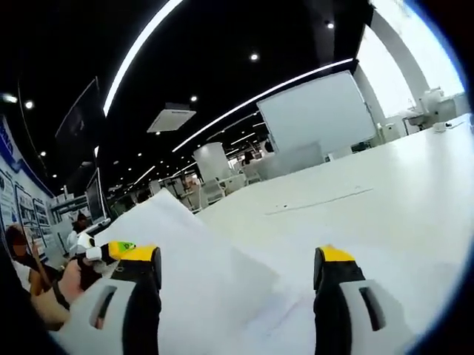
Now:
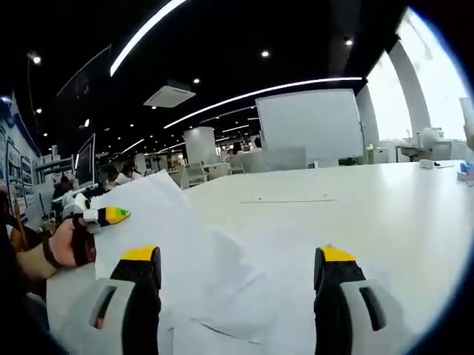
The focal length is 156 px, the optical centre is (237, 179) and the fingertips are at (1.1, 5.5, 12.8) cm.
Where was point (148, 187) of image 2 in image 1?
[152, 212]
